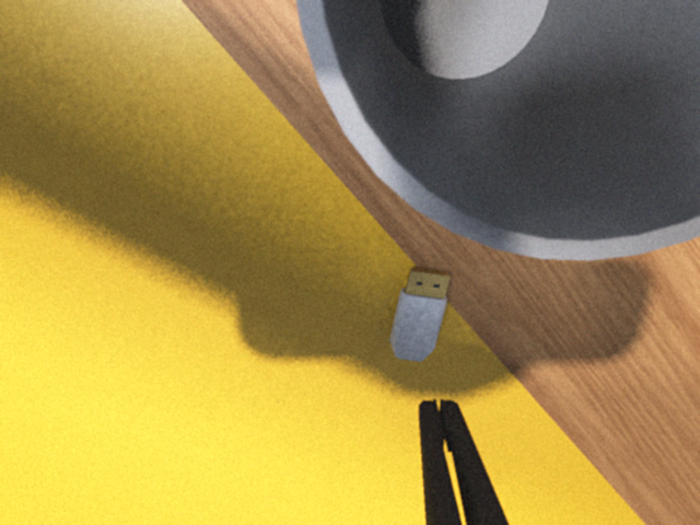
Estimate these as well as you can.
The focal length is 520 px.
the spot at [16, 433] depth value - 22 cm
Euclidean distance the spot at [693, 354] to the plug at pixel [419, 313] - 11 cm
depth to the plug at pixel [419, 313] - 19 cm
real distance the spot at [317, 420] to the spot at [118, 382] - 8 cm
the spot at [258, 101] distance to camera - 17 cm
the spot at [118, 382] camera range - 21 cm
